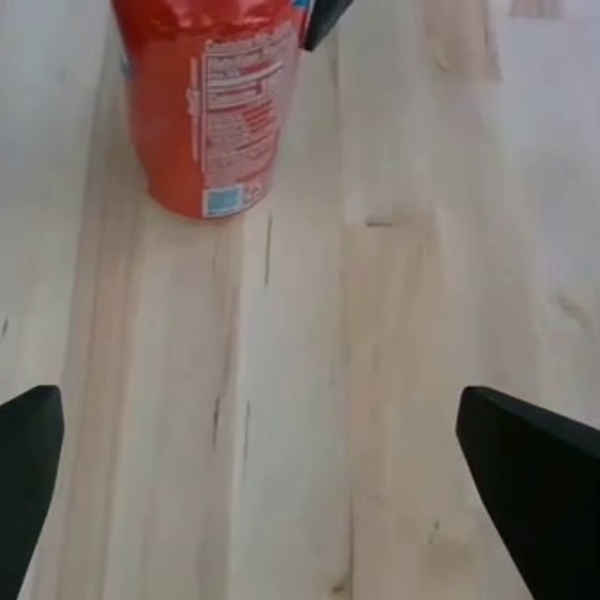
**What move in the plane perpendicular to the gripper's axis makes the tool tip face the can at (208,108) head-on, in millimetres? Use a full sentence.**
The alignment correction needed for the can at (208,108) in the gripper frame is 15 mm left and 53 mm up.

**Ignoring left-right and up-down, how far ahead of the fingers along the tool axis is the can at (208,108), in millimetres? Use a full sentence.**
Measured along the approach axis, the fingertips are short of the can at (208,108) by 111 mm.

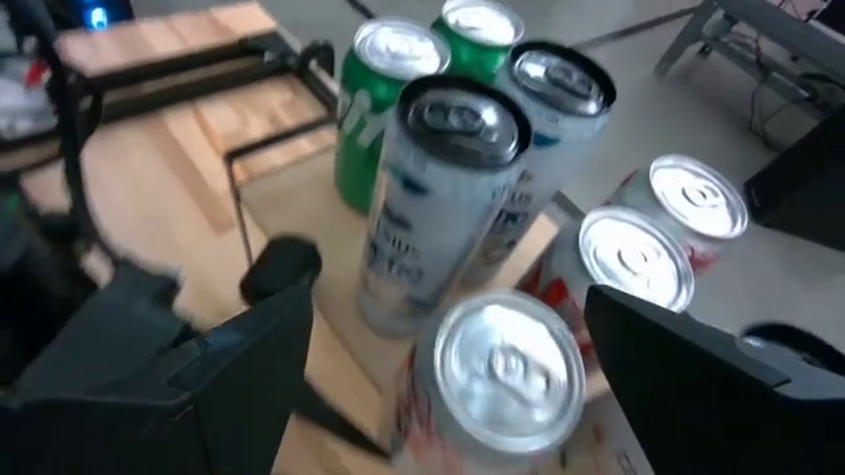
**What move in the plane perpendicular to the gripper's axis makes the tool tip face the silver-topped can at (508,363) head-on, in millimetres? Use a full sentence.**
The alignment correction needed for the silver-topped can at (508,363) in the gripper frame is 20 mm right and 38 mm down.

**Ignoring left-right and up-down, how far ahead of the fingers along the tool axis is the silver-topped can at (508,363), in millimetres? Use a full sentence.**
Measured along the approach axis, the fingertips are short of the silver-topped can at (508,363) by 27 mm.

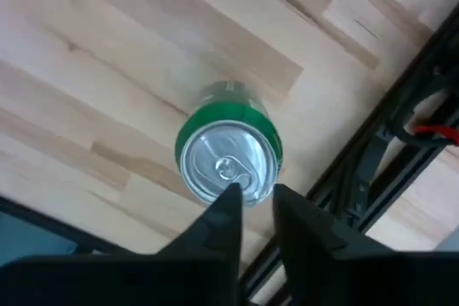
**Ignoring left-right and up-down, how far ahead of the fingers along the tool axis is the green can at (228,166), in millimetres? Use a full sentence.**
Measured along the approach axis, the fingertips are short of the green can at (228,166) by 42 mm.

